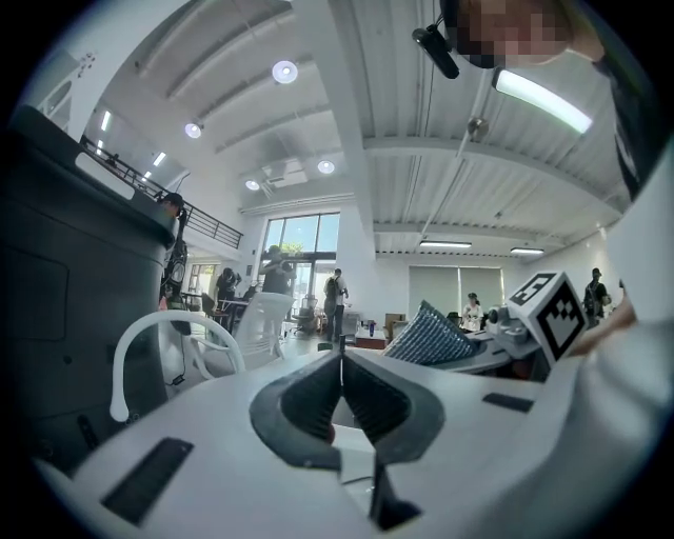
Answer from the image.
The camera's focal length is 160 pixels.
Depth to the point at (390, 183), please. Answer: Approximately 222 cm
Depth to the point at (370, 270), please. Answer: Approximately 509 cm
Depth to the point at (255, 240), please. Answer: Approximately 642 cm
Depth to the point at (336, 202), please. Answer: Approximately 548 cm
